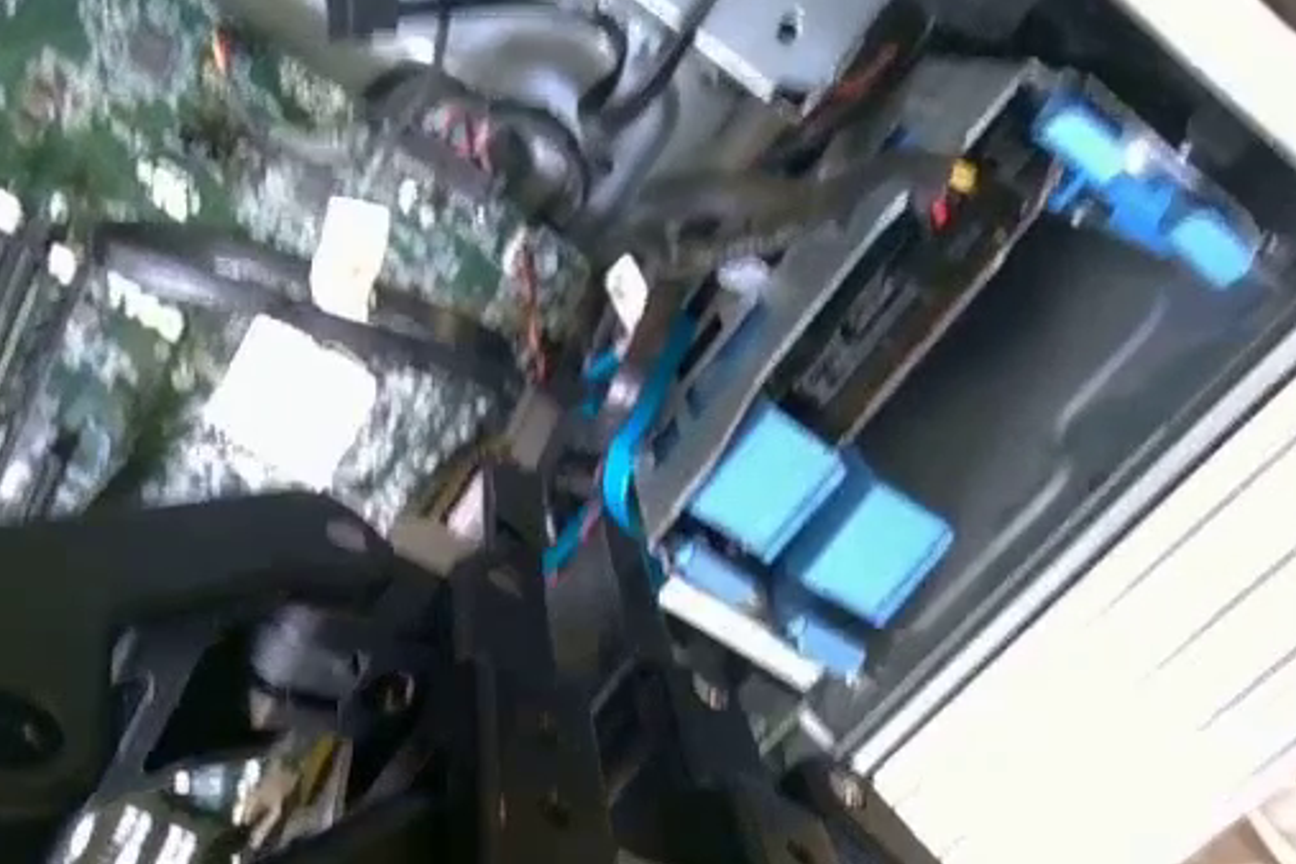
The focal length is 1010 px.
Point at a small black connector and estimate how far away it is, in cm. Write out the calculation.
Pixel: (366, 19)
Edge pixels: (328, 12), (400, 12)
Size in the image = 400 − 328 = 72 px
True size ≈ 1.9 cm
Depth = focal length × true size / size in the image = 1010 × 1.9 / 72 = 26.7 cm
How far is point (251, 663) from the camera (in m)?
0.102
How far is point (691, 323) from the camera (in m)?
0.256
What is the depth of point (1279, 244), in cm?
18.4
